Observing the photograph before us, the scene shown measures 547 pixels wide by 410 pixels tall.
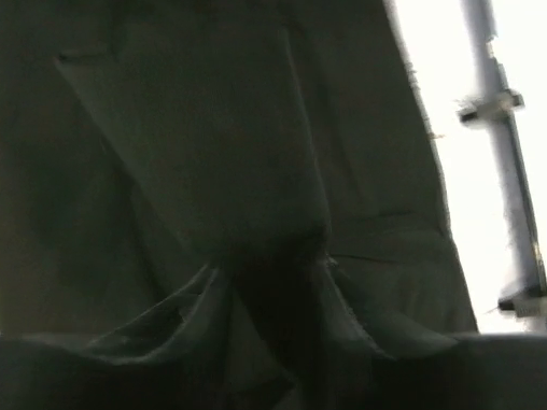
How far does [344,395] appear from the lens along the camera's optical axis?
0.297 ft

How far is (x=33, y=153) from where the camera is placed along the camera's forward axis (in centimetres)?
19.7

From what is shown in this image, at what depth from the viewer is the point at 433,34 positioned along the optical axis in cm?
30.8

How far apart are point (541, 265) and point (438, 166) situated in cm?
10.4

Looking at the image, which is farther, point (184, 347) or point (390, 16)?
point (390, 16)

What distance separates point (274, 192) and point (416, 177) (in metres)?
0.11

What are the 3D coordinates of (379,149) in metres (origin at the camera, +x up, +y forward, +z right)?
(0.037, 0.277, 0.070)

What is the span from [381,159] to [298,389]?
0.15 metres

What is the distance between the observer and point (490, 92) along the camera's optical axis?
0.32 m

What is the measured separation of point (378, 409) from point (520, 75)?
1.009ft

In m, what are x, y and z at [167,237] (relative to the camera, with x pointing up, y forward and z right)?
(-0.017, 0.220, -0.055)

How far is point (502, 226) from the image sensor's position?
0.32 m

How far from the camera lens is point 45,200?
0.20m

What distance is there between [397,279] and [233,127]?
143 mm

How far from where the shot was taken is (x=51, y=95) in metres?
0.20

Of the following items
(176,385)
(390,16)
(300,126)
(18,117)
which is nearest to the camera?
(176,385)

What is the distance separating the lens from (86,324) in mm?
201

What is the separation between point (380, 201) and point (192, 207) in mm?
125

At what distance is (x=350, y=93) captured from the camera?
0.889 feet

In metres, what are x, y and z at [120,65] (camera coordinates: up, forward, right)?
(0.071, 0.214, -0.078)

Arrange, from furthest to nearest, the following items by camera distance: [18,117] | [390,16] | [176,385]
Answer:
1. [390,16]
2. [18,117]
3. [176,385]

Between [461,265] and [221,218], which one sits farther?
[461,265]

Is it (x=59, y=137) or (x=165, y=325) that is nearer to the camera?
(x=165, y=325)
